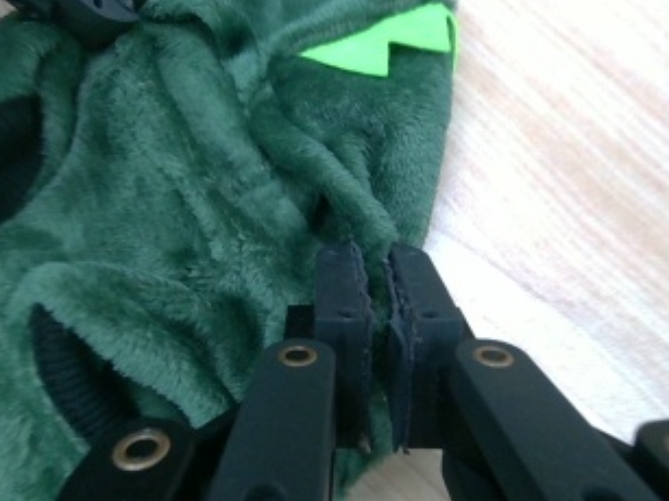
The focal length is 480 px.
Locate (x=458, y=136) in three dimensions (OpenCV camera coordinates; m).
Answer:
(0.036, -0.033, 0.139)

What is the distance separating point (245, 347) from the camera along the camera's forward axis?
0.09 metres

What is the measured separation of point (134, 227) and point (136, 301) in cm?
2.5

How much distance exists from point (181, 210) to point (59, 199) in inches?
1.28

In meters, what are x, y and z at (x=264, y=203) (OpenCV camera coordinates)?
(-0.016, -0.011, 0.112)

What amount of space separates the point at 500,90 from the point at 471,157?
24 millimetres

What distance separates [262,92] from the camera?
12.5 cm

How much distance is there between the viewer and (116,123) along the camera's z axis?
124 millimetres

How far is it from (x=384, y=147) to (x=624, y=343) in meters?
0.08

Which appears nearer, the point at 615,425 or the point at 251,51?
the point at 615,425

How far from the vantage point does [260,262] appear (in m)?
0.10

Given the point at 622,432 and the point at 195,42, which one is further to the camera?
the point at 195,42

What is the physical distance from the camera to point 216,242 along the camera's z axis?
10.3 cm

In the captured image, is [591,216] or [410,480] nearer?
[410,480]

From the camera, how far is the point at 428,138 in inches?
4.39

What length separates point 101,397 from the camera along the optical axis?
0.287 ft

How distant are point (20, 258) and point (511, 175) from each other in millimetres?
125

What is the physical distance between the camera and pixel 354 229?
10.2 centimetres

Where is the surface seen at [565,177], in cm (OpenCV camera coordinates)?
(6.4, -2.0, 13.2)

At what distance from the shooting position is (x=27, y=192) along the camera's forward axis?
0.383 feet
